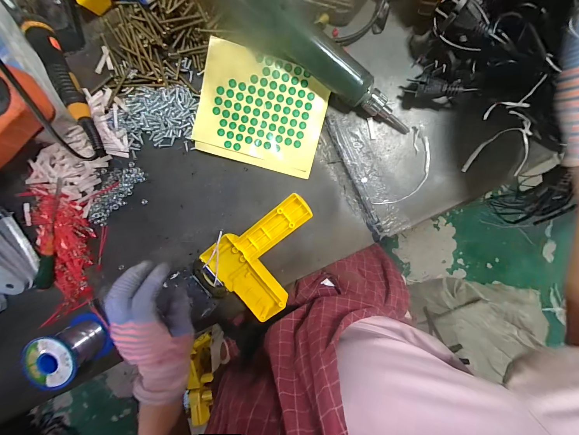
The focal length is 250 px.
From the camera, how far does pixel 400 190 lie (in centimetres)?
32.4

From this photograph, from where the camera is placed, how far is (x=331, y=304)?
12.29 inches

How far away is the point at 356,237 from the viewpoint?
33.1 centimetres

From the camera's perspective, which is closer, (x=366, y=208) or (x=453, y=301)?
(x=366, y=208)

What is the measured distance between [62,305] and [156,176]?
232mm

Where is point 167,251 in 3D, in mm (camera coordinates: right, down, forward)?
(-169, 47, 349)

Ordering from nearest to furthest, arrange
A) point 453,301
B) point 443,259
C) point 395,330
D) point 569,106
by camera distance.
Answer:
point 569,106 < point 395,330 < point 453,301 < point 443,259

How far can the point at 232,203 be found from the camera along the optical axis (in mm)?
333

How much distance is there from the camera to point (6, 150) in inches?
11.98

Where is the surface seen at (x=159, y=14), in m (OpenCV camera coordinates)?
(-0.156, -0.243, 0.304)

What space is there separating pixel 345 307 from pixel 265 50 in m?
0.33

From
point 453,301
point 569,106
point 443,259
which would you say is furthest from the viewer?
point 443,259

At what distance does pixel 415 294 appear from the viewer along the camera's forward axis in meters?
1.01

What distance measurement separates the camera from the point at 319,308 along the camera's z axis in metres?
0.30

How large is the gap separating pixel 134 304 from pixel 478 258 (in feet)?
4.17

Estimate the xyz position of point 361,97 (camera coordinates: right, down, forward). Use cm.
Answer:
(8.2, -13.8, 29.1)

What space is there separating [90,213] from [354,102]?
1.225ft

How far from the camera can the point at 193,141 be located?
328 mm

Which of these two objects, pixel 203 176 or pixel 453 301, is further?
pixel 453 301

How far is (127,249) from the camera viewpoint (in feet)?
1.15

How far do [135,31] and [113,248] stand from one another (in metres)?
0.28

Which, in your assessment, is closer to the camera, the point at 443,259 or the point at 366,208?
the point at 366,208

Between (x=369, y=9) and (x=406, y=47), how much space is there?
6.6 cm
